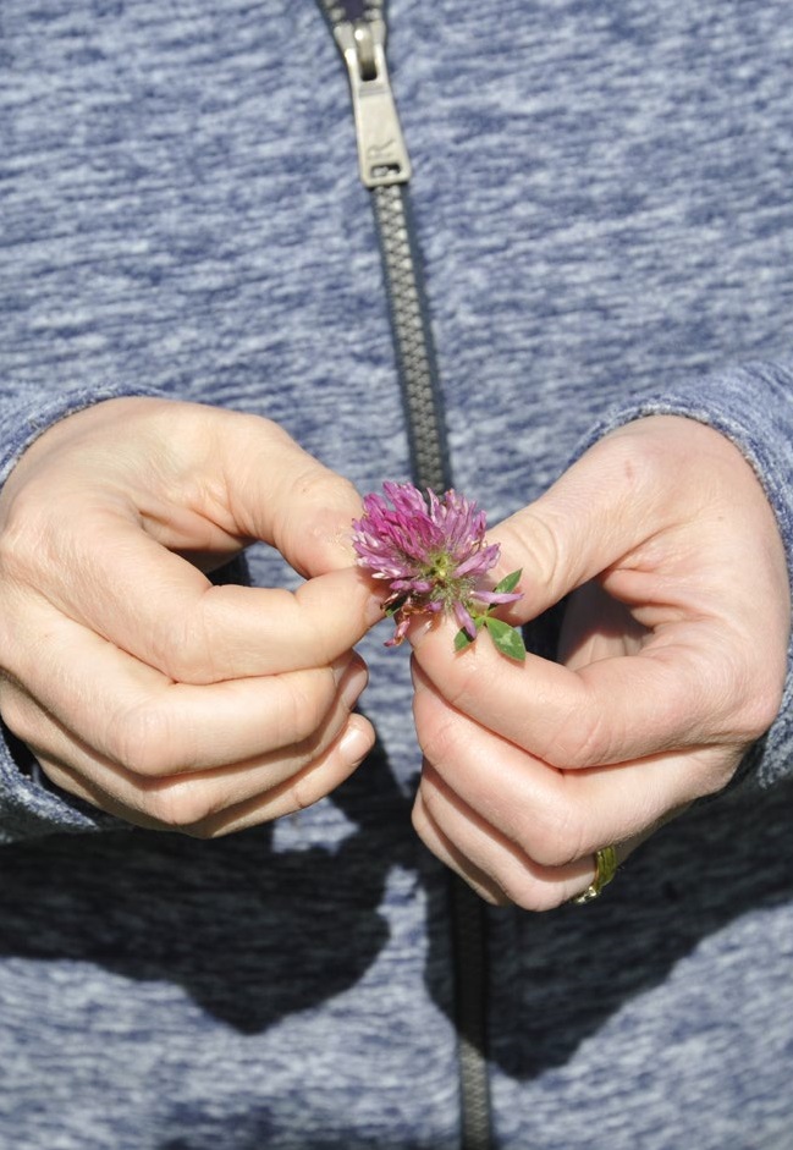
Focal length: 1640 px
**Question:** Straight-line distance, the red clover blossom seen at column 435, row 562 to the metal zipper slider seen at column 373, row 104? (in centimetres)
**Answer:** Somewhere around 11.9 cm.

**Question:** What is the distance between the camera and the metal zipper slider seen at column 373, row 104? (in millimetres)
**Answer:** 390 mm, roughly.

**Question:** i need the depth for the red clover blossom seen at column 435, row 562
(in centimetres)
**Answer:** Depth: 34.5 cm.

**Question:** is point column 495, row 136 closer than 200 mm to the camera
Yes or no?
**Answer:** no

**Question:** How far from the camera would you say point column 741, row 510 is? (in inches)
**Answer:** The depth is 14.0 in.

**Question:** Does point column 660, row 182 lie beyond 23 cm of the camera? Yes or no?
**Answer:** yes

